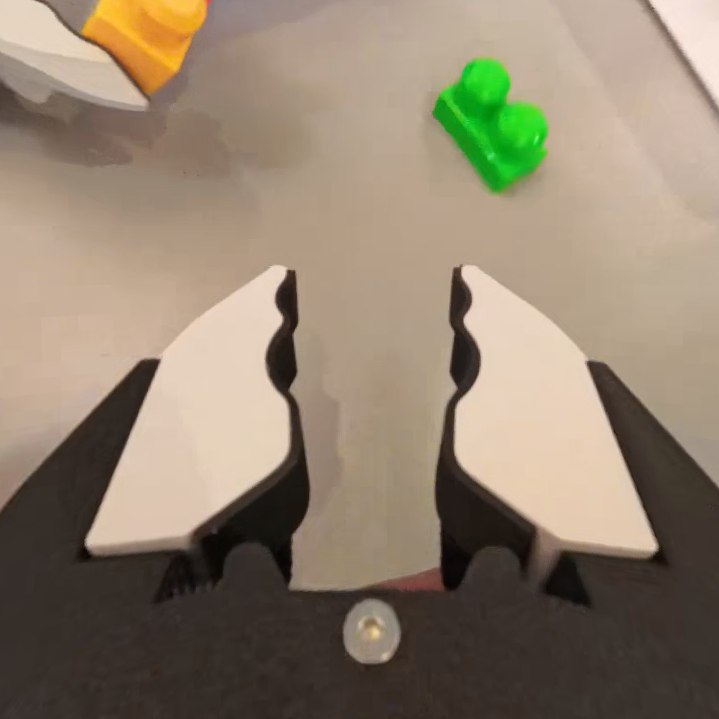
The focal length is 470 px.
Find the distance between the yellow one-stud block at (148, 13) and the camera.
It's about 15.4 cm away.

How far is the grey counter at (302, 219) from the yellow one-stud block at (148, 13)?
Around 11.2 cm, point to point.

So how far away from us is the grey counter at (302, 219) in this picture?
Close to 24.7 cm.

How far away does the green two-stud plastic block at (492, 128) sit from the point where this was shot?
Around 23.6 cm.

How much farther than the spot at pixel (266, 350) is the spot at pixel (184, 259) from the camera?
14.4 cm, approximately.

Estimate how far from the lens the spot at pixel (593, 691) is.
Depth: 4.8 cm.

What's the length of the vector from the green two-stud plastic block at (492, 128) to the spot at pixel (266, 350)?
20.7 cm

depth of the spot at pixel (186, 404)
I'd say 8.4 cm.

